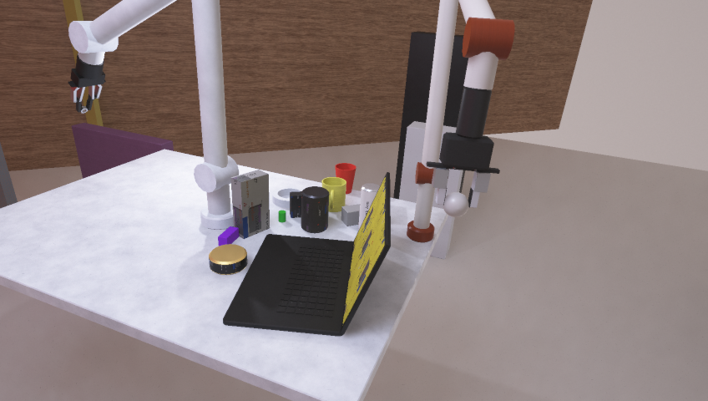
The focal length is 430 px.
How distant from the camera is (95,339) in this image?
6.246 ft

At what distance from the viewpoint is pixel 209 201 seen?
1.152 metres

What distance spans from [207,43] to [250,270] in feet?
1.710

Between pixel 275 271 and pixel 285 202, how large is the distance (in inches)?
13.97

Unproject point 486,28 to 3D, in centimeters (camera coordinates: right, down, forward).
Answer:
(18.6, -24.2, 61.1)

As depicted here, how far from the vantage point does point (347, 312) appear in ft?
2.682

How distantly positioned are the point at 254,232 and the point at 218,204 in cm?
12.2

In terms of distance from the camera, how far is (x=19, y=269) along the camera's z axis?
3.117 ft

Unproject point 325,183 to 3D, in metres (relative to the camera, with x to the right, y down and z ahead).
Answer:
(-0.088, -0.052, 1.318)

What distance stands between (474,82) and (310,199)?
1.945 feet

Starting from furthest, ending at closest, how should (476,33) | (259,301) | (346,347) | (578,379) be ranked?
(578,379)
(259,301)
(346,347)
(476,33)

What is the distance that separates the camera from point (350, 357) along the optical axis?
2.538 ft

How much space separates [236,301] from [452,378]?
1274mm

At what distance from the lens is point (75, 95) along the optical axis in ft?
4.101

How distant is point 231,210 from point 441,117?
24.03 inches

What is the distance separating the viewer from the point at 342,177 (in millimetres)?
1391

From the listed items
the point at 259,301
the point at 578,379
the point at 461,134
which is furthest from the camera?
the point at 578,379

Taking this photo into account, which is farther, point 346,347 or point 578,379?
point 578,379

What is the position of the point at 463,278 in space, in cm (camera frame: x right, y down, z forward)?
(63.4, 45.1, 250.4)

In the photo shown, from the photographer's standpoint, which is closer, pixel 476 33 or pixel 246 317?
pixel 476 33

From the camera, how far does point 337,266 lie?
1.011 metres

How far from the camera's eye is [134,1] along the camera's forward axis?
1.012 m
